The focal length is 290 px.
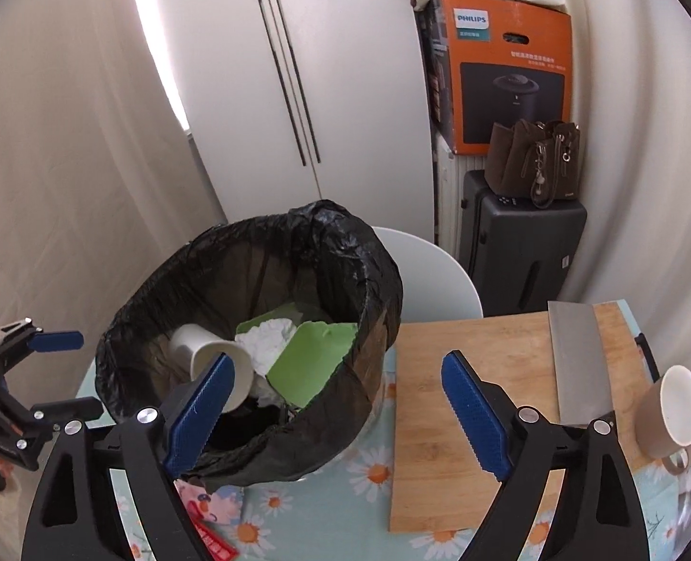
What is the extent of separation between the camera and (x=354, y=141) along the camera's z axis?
108.3 centimetres

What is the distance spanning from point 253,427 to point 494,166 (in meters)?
0.844

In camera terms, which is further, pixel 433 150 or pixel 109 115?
pixel 433 150

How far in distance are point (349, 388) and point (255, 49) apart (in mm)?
1176

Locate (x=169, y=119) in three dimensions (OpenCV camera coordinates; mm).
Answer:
(-711, -655, 904)

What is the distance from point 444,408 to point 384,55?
1.090 m

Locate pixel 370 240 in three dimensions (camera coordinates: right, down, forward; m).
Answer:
(0.019, -0.030, 0.219)

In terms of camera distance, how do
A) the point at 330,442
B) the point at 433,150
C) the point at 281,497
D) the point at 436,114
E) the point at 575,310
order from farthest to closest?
the point at 433,150 → the point at 436,114 → the point at 575,310 → the point at 281,497 → the point at 330,442

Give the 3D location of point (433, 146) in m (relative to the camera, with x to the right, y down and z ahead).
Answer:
(0.377, -0.564, 1.115)

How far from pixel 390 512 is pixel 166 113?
4.442 feet

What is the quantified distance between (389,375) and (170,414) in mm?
297

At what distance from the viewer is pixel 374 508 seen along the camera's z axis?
0.747 ft

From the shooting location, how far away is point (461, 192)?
3.233 ft

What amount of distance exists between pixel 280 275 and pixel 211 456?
0.740ft

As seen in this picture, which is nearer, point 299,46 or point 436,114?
point 299,46

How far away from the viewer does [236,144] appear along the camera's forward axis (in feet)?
3.589

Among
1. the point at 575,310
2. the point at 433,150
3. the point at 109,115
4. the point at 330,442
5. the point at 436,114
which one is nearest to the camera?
the point at 330,442

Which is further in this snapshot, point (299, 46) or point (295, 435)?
point (299, 46)

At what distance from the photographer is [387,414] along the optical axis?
302 mm

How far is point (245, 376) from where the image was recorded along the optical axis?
26.9 cm

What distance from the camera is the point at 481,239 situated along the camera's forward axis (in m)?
0.814

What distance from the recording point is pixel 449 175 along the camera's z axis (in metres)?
0.989

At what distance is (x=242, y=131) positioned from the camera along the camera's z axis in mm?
1054
